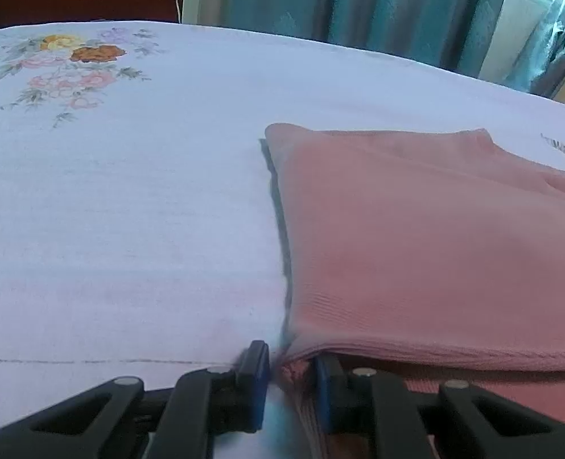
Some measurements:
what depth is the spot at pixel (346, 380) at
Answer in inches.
Roughly 4.3 in.
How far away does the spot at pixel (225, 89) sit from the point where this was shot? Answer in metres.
Somewhere near 0.349 m.
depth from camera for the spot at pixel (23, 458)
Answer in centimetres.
It's 5.5 cm away.
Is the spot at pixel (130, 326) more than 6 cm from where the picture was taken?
yes
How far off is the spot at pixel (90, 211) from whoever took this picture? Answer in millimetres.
Close to 204 mm.
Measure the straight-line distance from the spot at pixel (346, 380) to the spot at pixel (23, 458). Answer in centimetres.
8.2 cm
